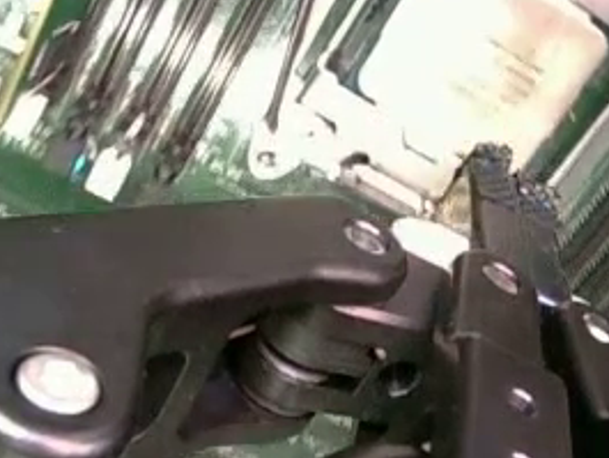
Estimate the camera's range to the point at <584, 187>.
210 millimetres
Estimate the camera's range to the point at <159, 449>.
99 millimetres
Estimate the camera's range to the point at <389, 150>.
207 millimetres
